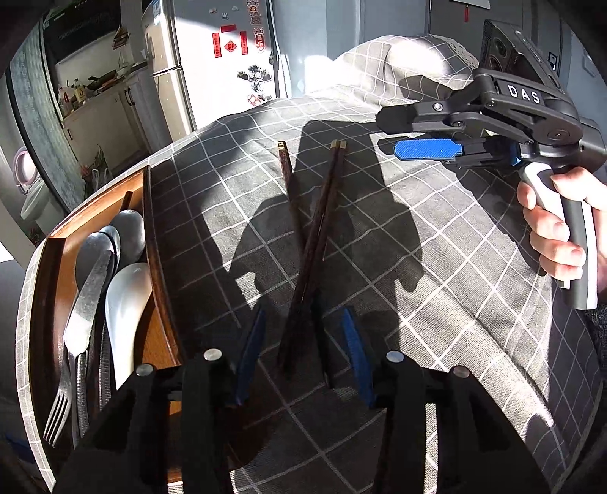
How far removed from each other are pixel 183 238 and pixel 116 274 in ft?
0.210

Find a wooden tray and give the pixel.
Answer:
(56, 266)

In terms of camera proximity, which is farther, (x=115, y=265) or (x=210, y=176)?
(x=210, y=176)

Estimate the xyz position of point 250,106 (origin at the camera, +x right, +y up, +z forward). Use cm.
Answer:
(-19.5, 56.1, 76.6)

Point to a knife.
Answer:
(85, 304)

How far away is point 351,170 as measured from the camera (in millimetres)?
216

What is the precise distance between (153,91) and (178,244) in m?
1.055

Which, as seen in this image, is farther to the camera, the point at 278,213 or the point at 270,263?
the point at 278,213

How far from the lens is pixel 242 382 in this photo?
70 mm

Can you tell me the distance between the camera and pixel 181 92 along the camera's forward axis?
549 millimetres

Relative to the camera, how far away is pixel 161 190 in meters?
0.218

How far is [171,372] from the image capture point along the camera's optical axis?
0.226ft

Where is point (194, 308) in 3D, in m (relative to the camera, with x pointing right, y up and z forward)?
(-0.068, -0.036, 0.135)

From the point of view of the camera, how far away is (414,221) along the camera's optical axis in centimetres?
17.2

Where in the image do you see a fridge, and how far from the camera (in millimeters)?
(223, 57), 551 millimeters

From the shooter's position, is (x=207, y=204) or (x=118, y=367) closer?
(x=118, y=367)

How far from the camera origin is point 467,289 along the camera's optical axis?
13.3 centimetres

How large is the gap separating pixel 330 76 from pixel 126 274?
54.3 cm

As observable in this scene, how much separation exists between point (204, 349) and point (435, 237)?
181mm

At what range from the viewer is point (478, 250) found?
150 millimetres

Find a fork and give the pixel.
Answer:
(56, 414)

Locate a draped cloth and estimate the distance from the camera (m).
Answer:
(436, 304), 0.128 m
